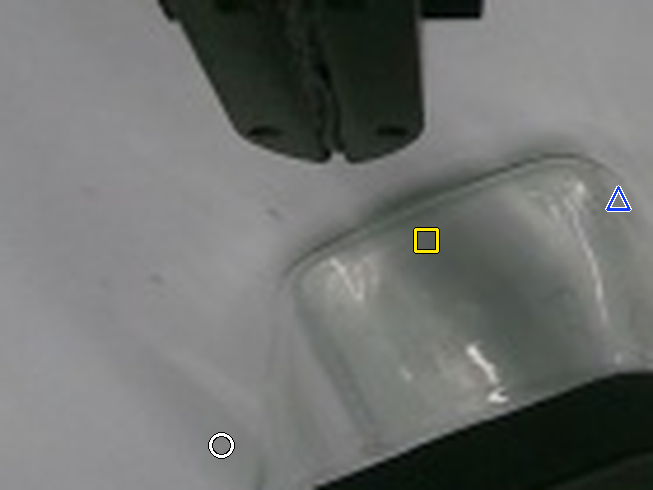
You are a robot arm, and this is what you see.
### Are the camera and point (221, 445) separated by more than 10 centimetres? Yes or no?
Yes

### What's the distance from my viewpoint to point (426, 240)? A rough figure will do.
19 centimetres

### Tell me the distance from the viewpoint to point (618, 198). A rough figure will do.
18 centimetres

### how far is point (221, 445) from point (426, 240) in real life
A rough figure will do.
7 centimetres

